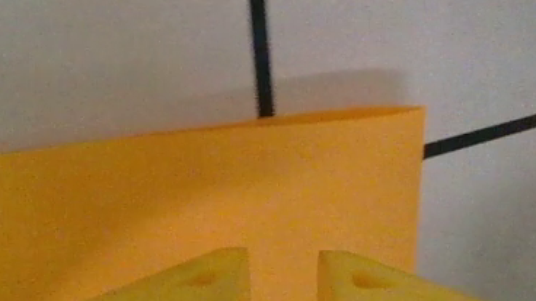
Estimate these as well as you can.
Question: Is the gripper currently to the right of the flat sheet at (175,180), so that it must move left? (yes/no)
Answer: Yes.

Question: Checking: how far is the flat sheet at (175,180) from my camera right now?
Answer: Somewhere near 0.108 m.

